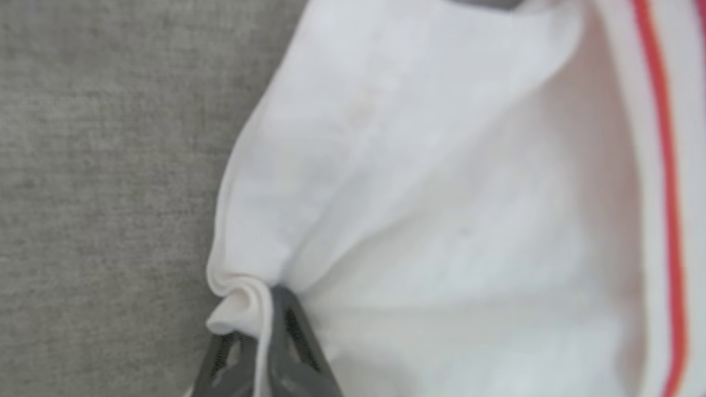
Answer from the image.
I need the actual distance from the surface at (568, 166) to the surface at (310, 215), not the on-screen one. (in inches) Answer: roughly 1.7 in
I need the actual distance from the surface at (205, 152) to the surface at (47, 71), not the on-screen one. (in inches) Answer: roughly 1.1 in
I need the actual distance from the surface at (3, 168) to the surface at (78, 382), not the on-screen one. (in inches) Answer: roughly 1.6 in
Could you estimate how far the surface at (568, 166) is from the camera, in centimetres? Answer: Roughly 8.6 cm.
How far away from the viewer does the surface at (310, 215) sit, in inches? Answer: Looks like 3.1 in.
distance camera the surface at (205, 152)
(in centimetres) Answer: That's 7.6 cm.
